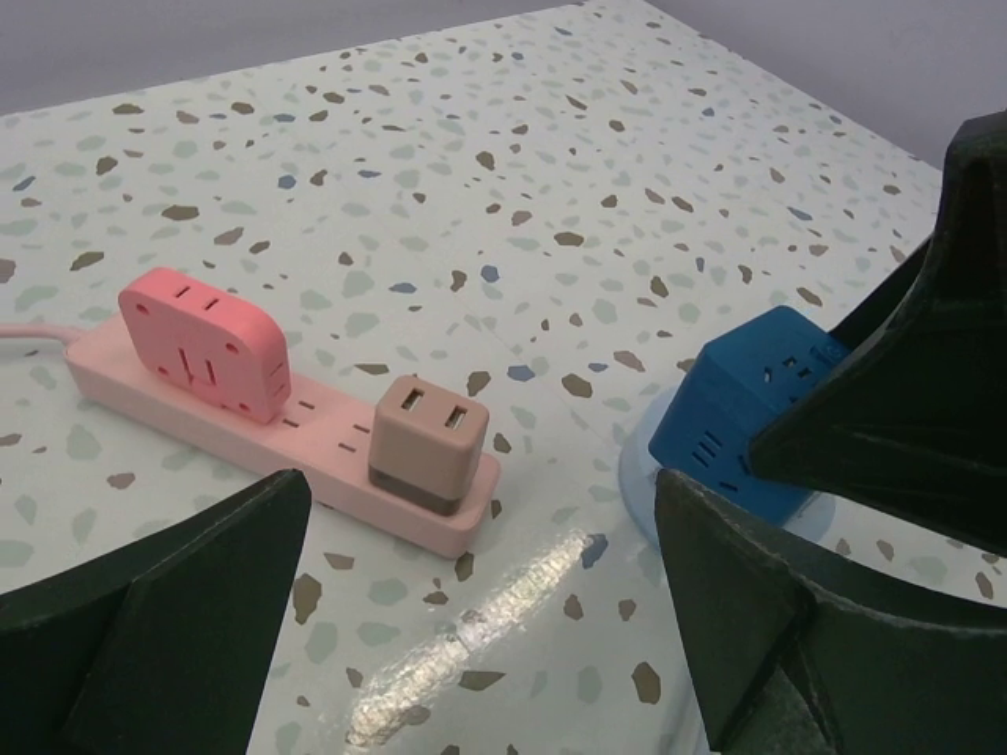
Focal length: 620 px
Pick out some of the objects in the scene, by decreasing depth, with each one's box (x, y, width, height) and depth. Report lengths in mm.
1. light blue round base: [618, 385, 217, 162], 313 mm
2. pink power strip: [66, 315, 434, 242], 268 mm
3. pink plug adapter: [118, 267, 173, 156], 231 mm
4. beige cube plug: [368, 376, 121, 140], 224 mm

